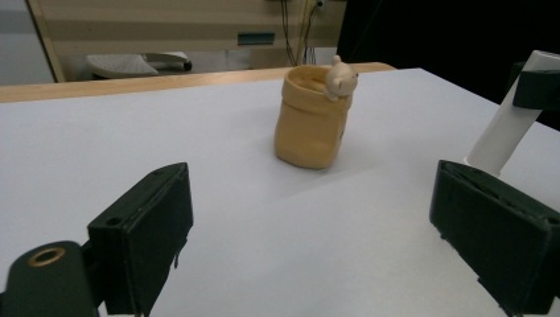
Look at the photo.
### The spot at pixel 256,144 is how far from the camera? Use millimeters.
About 308 millimeters.

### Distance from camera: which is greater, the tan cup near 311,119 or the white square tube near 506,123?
The tan cup.

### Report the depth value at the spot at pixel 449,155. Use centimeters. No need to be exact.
About 34 centimeters.

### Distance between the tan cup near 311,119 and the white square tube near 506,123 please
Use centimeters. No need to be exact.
About 14 centimeters.

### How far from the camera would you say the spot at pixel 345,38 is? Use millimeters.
About 1479 millimeters.

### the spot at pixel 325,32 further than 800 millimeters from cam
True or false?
True.

